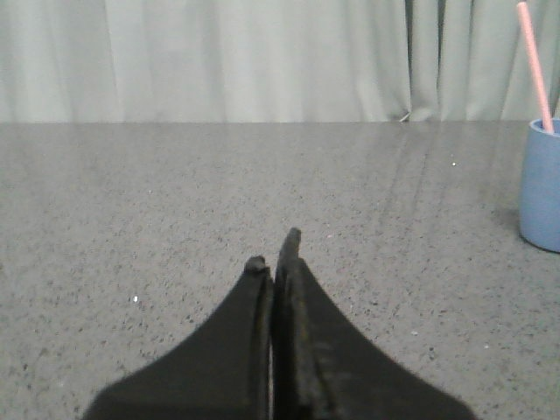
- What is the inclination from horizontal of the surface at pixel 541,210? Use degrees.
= 82
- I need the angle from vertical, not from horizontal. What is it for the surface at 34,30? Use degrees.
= 2
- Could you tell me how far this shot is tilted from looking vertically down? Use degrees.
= 64
